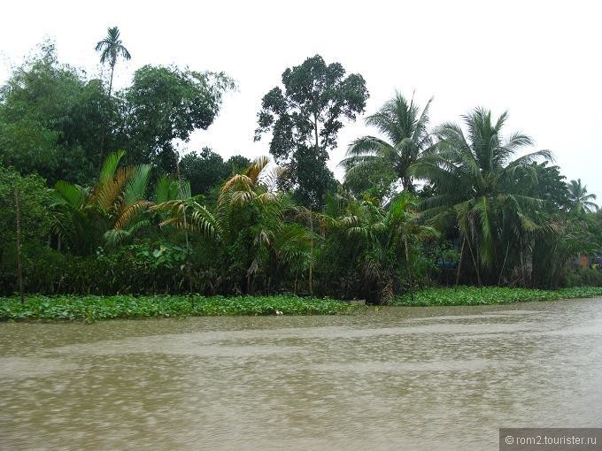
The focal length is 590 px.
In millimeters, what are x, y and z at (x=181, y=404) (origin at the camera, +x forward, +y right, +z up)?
(4324, -877, -1321)

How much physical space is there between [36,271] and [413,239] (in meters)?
8.95

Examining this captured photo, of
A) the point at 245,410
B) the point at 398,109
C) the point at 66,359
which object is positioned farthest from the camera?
the point at 398,109

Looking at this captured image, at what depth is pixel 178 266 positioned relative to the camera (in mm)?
13680

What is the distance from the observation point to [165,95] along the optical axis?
19359mm

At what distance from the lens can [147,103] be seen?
19.2 m

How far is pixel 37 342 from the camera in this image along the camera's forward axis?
7.21 meters

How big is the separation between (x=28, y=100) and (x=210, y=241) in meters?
9.17

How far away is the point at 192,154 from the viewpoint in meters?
22.3

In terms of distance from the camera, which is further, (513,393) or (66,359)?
(66,359)

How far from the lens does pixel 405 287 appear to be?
15773 mm

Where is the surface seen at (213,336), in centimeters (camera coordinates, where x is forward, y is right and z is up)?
(810, -120, -153)

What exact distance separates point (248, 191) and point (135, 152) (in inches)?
299

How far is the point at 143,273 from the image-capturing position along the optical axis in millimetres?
13484

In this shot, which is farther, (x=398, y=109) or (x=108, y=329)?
(x=398, y=109)

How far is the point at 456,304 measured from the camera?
15.0 m

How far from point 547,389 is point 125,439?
3298 millimetres

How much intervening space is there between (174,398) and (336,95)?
20.4 meters

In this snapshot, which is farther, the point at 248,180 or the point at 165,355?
the point at 248,180

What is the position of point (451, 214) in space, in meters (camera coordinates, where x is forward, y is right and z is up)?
(21.45, 5.52, 0.40)

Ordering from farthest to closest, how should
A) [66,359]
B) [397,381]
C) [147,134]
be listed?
[147,134]
[66,359]
[397,381]

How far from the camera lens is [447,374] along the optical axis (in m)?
5.50

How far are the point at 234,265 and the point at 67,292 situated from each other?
364cm
